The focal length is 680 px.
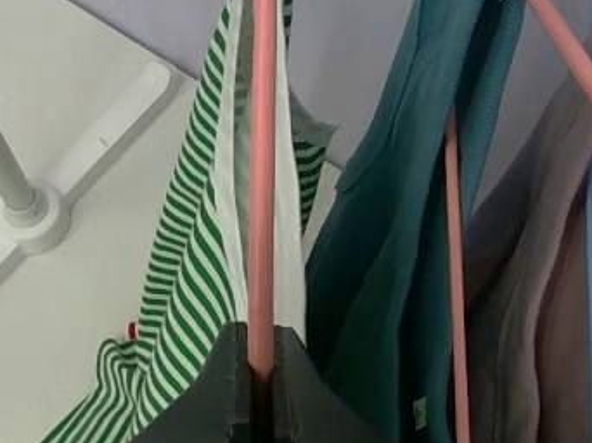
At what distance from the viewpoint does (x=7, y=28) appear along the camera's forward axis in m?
0.666

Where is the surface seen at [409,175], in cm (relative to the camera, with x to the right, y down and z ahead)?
(4.3, -1.7, 26.5)

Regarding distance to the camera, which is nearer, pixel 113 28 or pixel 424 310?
pixel 424 310

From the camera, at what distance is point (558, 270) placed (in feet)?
0.814

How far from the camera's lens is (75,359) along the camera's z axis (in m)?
0.518

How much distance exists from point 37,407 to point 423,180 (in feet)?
1.251

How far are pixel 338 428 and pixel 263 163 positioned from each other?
0.054 m

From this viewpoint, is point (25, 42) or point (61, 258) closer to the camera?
point (61, 258)

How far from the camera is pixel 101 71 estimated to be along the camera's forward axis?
0.647 m

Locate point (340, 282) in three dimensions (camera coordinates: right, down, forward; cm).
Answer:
(2.4, 3.4, 37.0)

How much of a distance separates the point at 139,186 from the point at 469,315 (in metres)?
0.360

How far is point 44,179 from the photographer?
57.0cm

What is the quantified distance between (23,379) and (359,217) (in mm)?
316

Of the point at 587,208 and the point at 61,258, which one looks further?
the point at 61,258

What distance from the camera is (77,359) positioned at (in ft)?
1.700

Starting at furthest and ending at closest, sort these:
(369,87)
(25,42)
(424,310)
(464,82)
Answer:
(25,42) > (369,87) > (424,310) > (464,82)

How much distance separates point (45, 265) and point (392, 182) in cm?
35.8

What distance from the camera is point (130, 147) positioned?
2.004 ft

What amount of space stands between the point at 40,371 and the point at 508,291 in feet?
1.236

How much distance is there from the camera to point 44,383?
50.8cm

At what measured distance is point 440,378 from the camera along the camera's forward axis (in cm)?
24.1

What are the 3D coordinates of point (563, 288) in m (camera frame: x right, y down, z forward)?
(0.095, 0.024, 0.242)

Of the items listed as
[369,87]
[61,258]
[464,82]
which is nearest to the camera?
[464,82]
